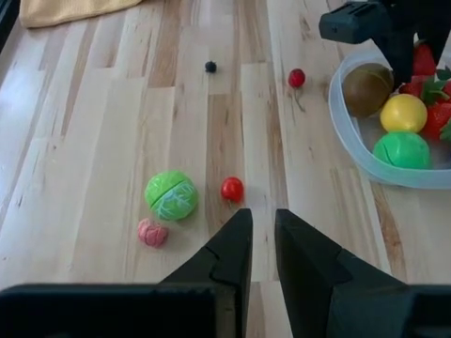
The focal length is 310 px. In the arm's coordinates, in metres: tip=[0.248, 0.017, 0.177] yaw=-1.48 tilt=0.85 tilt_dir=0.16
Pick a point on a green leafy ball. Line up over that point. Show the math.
Green leafy ball: pixel (170, 196)
Spot straight below the gripper: (270, 292)
Gap right in the image ≈ -0.088 m
Gap up in the image ≈ 0.078 m
Image right, in the arm's axes = (cos(yaw), sin(yaw)) = (cos(-1.48), sin(-1.48)) = (0.091, -0.996)
Image up, in the arm's axes = (-sin(yaw), cos(yaw)) = (0.996, 0.091)
Move = gap right × image right + gap up × image up = -0.088 × (0.091, -0.996) + 0.078 × (0.996, 0.091) = (0.070, 0.095) m
Target = tip + move = (0.248, 0.017) + (0.070, 0.095) = (0.318, 0.112) m
Length of the move = √(0.070² + 0.095²) = 0.118 m
Already lined up (within 0.02 m)? 0.118 ≥ 0.02, so no
